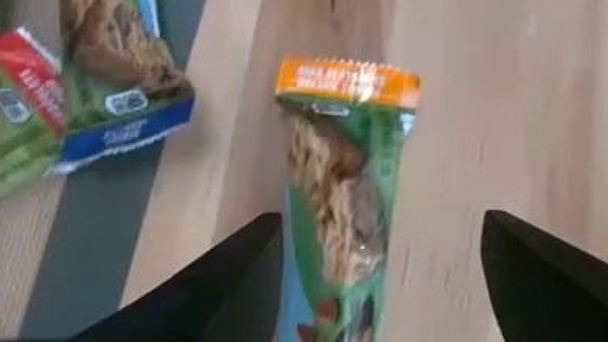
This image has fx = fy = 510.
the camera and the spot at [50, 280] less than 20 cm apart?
Yes

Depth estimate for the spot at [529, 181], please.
15.7 cm

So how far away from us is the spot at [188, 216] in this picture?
15.6 cm

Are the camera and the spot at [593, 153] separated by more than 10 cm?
Yes

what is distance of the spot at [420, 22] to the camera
16.3 cm

